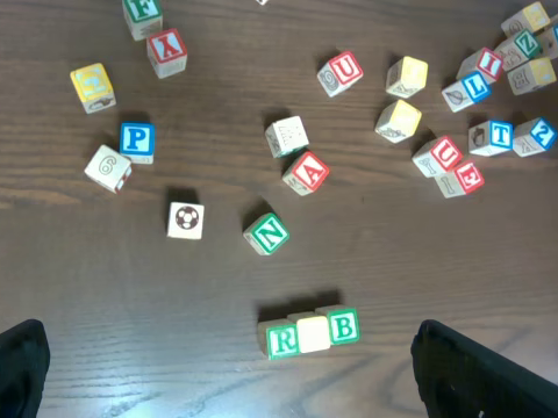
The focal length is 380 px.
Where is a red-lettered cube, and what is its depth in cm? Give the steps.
Position in the image: (308, 172)
Edge pixels: (293, 188), (320, 162)
Apparent size = √((320 − 293)² + (188 − 162)²) = 37 px
True size ≈ 3.6 cm
Distance = focal length × true size ÷ apparent size = 380 × 3.6 ÷ 37 = 37.0 cm
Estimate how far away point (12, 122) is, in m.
0.35
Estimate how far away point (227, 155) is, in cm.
38.6
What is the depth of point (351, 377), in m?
0.38
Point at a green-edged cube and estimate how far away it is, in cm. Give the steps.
Position in the image: (266, 233)
Edge pixels: (253, 246), (280, 222)
Apparent size = √((280 − 253)² + (246 − 222)²) = 36 px
True size ≈ 3.4 cm
Distance = focal length × true size ÷ apparent size = 380 × 3.4 ÷ 36 = 35.9 cm
